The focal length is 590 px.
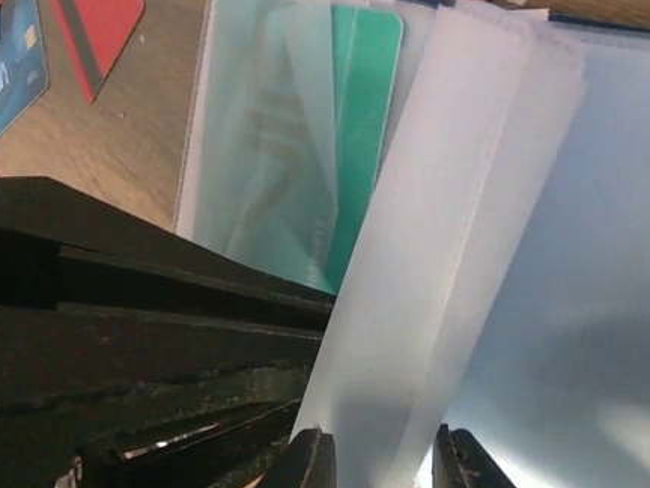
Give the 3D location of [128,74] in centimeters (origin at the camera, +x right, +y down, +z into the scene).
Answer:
(-7.0, -6.1, 21.8)

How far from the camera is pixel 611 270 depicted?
88 millimetres

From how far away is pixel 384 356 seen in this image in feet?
0.35

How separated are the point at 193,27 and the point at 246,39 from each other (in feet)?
0.16

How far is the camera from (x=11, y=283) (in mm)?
106

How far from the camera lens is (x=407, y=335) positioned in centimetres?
10.3

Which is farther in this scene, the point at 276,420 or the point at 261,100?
the point at 261,100

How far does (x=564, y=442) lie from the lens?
0.10 m

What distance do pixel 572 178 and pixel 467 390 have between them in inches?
1.72

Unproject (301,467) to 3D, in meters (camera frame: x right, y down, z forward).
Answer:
(-0.003, 0.030, 0.078)

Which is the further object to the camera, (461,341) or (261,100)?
(261,100)

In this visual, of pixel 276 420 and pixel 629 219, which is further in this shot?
pixel 276 420

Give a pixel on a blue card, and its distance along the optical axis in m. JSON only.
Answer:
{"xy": [8, 64], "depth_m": 0.298}

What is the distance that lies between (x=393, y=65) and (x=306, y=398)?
68 millimetres

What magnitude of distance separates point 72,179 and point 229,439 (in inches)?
6.83

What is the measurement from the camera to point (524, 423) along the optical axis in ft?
0.33

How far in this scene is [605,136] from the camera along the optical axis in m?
0.09

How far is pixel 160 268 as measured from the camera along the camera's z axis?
0.356 ft
